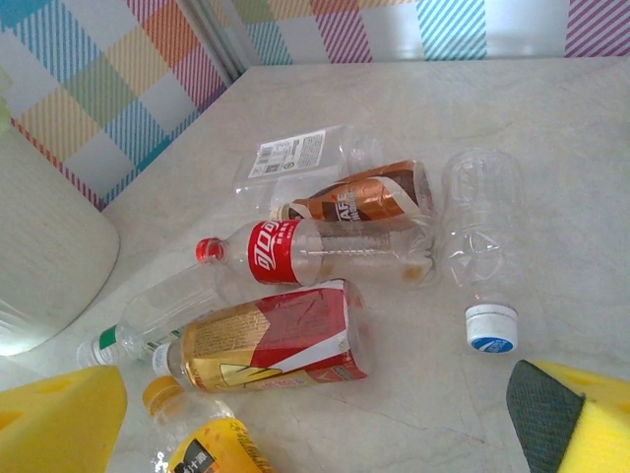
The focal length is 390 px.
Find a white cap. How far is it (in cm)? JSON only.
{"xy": [490, 322], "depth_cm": 24.2}
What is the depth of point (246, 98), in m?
0.694
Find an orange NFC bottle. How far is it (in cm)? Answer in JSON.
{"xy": [202, 438], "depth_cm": 25.0}
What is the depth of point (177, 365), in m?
0.314
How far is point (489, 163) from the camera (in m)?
0.305
